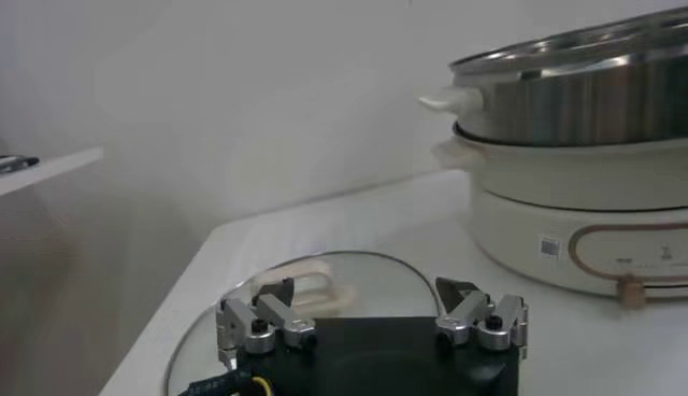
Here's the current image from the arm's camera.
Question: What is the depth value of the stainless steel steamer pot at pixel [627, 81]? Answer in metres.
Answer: Maybe 0.241 m.

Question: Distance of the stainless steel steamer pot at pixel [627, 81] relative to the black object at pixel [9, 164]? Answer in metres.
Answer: About 0.738 m.

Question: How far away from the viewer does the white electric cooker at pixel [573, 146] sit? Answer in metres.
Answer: The camera is 0.274 m from the white electric cooker at pixel [573, 146].

